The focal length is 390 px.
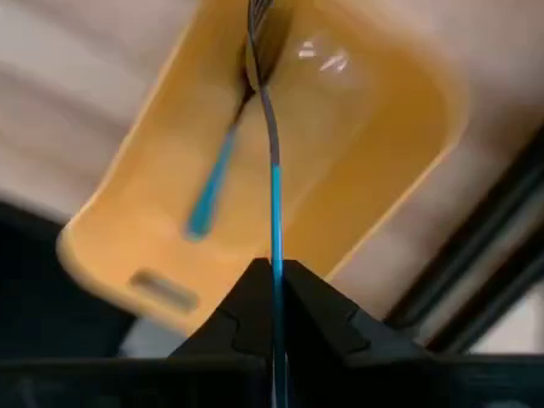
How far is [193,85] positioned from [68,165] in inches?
4.51

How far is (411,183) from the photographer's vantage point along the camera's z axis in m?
0.211

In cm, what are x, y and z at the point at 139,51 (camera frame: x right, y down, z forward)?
(-8.7, -9.9, 25.0)

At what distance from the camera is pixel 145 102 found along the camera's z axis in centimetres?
26.3

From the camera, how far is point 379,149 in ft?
0.820

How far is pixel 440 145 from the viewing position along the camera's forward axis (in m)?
0.203

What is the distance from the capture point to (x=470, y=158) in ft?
0.957

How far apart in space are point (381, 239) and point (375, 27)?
0.157 meters

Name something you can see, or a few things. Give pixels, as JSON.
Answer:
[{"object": "teal-handled fork", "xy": [275, 170]}]

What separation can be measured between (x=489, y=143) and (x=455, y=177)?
0.032 m

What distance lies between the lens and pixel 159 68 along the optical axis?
0.255 m

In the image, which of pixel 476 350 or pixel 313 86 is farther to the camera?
pixel 476 350

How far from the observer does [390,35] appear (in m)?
0.249

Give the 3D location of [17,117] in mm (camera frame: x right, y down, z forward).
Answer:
(-181, -62, 265)

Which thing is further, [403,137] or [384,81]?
[384,81]

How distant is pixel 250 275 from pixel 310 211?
198 millimetres

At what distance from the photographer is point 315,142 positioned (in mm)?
281

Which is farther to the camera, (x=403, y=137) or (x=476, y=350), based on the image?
(x=476, y=350)
